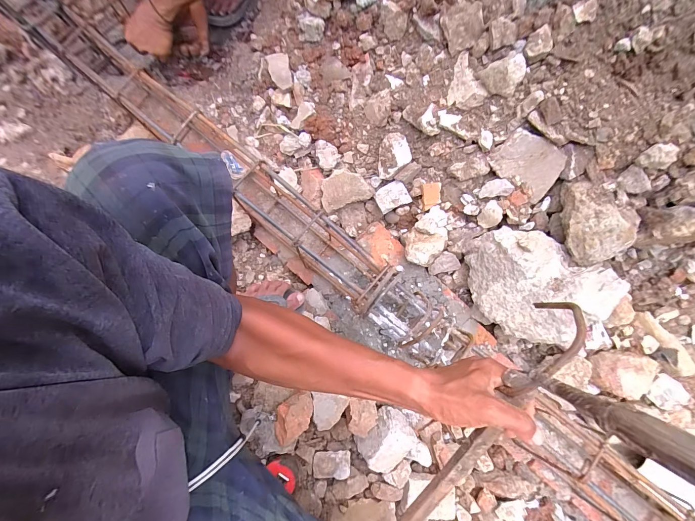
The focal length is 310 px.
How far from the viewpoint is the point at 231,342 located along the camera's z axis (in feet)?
1.057

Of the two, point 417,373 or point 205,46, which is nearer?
point 417,373

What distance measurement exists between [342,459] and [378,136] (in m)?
0.694

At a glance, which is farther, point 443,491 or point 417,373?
point 443,491

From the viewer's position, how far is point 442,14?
2.074 feet

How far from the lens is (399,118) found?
0.694 m

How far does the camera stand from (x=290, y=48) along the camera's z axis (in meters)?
0.700

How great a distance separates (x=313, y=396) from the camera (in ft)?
1.928

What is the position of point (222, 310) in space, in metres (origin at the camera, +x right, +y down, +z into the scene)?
(-0.122, 0.049, 0.301)

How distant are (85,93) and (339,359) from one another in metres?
0.941

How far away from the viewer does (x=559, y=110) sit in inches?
22.41

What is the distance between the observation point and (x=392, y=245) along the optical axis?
0.738 metres

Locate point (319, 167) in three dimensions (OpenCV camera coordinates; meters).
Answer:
(-0.069, -0.229, 0.758)

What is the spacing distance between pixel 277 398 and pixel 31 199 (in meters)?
0.549

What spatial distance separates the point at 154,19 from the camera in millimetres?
659

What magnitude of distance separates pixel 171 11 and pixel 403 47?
508mm

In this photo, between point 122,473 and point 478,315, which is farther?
point 478,315

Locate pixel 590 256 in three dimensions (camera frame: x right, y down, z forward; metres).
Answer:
(0.445, -0.008, 0.564)

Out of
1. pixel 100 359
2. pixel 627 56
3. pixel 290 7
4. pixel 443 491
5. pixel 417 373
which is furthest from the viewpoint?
pixel 290 7

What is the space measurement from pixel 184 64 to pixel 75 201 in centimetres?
84.7

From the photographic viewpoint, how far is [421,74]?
67.7 cm

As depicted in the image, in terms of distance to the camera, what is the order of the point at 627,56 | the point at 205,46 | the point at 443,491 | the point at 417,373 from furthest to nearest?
1. the point at 205,46
2. the point at 627,56
3. the point at 443,491
4. the point at 417,373

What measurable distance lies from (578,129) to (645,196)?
17.4 centimetres
